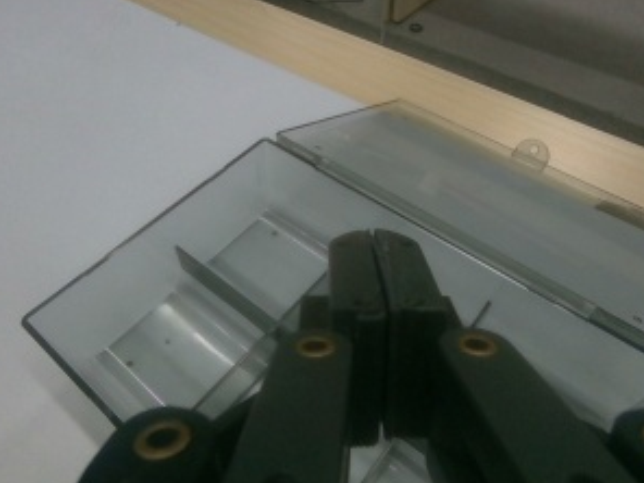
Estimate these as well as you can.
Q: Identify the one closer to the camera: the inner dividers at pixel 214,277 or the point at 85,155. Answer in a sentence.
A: When the inner dividers at pixel 214,277 and the point at 85,155 are compared by distance to the camera, the closer is the inner dividers at pixel 214,277.
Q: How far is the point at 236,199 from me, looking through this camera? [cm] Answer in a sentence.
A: The point at 236,199 lies at roughly 22.0 cm from the camera.
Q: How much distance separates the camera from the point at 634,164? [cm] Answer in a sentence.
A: The point at 634,164 lies at roughly 29.5 cm from the camera.
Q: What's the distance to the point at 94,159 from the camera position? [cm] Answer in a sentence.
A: Measured from the camera, the point at 94,159 is 27.9 cm away.
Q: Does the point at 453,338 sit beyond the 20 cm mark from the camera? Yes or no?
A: No
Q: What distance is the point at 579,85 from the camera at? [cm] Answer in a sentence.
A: In camera coordinates, the point at 579,85 has a depth of 136.3 cm.
